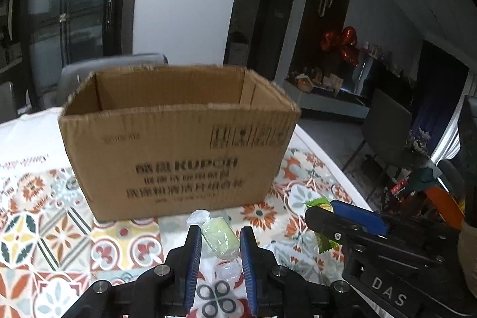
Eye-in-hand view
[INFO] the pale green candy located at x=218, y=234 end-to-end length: 31 mm.
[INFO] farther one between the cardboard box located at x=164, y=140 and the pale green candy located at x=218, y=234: The cardboard box.
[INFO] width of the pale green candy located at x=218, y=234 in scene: 17 mm.
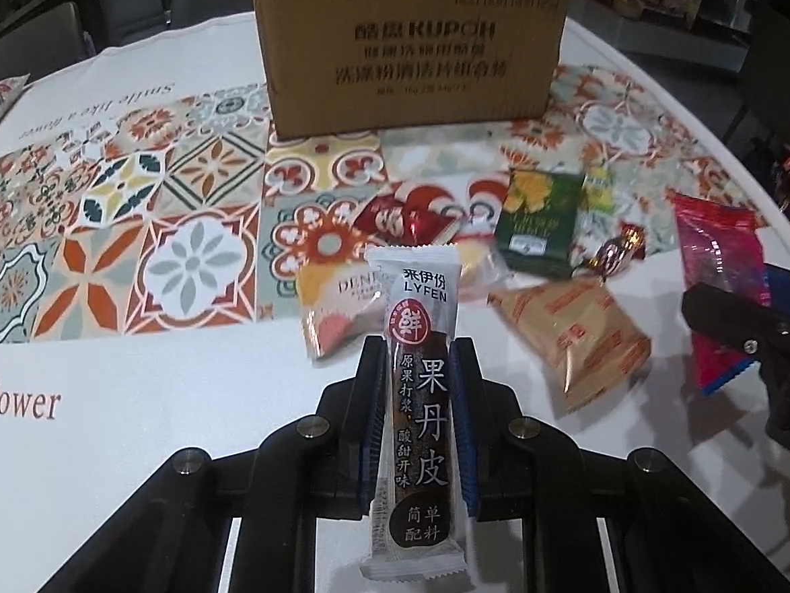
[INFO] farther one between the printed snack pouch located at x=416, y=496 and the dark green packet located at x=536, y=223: The dark green packet.
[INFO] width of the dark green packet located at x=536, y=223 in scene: 47 mm.
